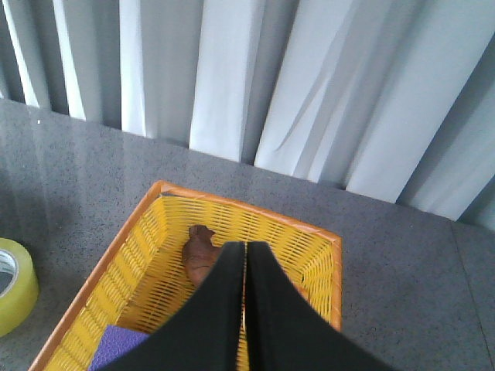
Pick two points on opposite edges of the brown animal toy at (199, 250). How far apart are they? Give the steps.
Actual size ≈ 7.1 cm
Edge pixels: (187, 275), (210, 229)
Size in pixels = √((210 − 187)² + (275 − 229)²) = 51 px
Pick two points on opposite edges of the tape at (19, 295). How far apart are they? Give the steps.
Actual size ≈ 9.4 cm
Edge pixels: (19, 244), (19, 325)
Size in pixels = 325 − 244 = 81 px
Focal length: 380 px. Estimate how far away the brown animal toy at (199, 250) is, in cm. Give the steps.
Distance from the camera = focal length × actual size ÷ size in pixels = 380 × 7.1 ÷ 51 = 52.9 cm
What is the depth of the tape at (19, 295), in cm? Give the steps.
Distance from the camera = focal length × actual size ÷ size in pixels = 380 × 9.4 ÷ 81 = 44.1 cm
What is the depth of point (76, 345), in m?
0.393
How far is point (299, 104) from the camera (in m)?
0.627
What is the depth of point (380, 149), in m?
0.662
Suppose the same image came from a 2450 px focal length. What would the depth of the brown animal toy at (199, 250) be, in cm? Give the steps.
Distance from the camera = focal length × actual size ÷ size in pixels = 2450 × 7.1 ÷ 51 = 341.1 cm
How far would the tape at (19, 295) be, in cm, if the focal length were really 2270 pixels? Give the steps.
Distance from the camera = focal length × actual size ÷ size in pixels = 2270 × 9.4 ÷ 81 = 263.4 cm
